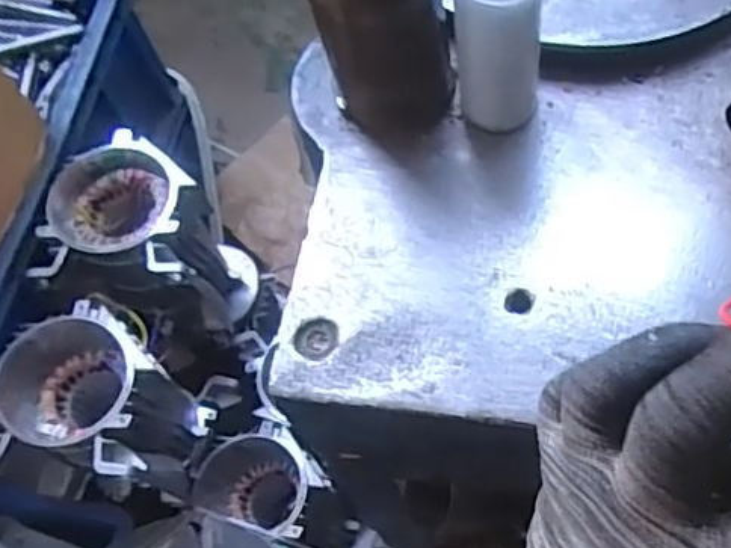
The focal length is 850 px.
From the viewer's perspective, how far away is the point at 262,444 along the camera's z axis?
79.1cm

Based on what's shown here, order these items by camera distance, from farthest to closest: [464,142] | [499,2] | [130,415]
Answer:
[130,415] > [464,142] > [499,2]

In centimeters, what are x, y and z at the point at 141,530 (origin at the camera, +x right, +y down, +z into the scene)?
(-17.3, 20.6, 69.7)

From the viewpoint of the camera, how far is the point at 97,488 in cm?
74.9

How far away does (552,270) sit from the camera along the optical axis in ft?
1.391

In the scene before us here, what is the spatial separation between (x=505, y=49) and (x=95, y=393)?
439mm

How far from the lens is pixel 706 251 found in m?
0.412

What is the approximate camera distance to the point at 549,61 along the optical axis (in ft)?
1.581

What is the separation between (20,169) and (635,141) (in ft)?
1.535

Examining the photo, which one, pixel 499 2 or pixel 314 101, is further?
pixel 314 101

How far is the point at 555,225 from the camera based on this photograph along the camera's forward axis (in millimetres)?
438

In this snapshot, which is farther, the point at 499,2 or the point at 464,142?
the point at 464,142

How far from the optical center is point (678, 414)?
8.06 inches

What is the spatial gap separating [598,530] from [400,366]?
191 mm

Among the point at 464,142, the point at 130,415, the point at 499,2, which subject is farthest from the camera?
the point at 130,415

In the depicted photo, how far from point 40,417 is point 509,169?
409 millimetres

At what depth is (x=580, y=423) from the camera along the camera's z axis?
237 millimetres

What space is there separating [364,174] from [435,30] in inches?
3.21

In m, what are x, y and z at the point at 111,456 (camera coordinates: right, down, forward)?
(-0.174, 0.131, 0.628)

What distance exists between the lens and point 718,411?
20.2 centimetres

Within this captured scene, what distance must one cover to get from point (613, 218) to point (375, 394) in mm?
154

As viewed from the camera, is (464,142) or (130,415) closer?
(464,142)

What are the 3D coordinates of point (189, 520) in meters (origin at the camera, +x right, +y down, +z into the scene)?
(-0.138, 0.200, 0.701)
